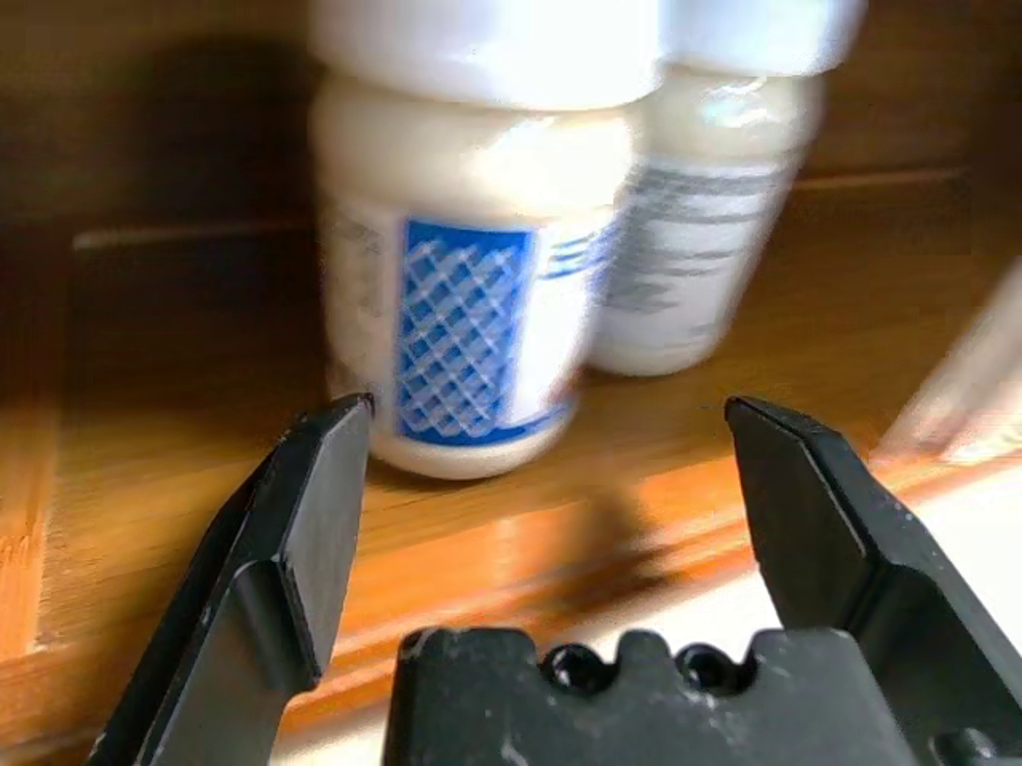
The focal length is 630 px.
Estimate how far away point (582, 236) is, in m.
0.111
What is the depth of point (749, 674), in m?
0.061
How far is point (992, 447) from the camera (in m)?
0.154
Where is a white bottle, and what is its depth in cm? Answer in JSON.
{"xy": [476, 136], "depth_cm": 9.7}
